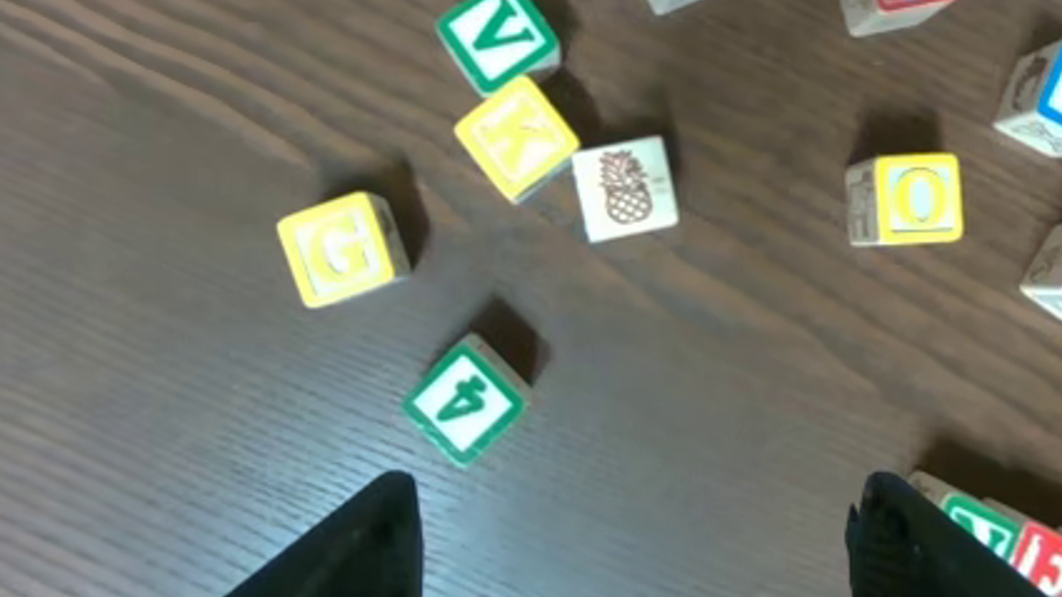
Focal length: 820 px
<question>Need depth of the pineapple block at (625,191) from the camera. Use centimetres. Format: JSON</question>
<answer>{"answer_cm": 26.6}</answer>
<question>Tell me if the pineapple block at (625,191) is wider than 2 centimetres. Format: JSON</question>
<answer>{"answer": true}</answer>
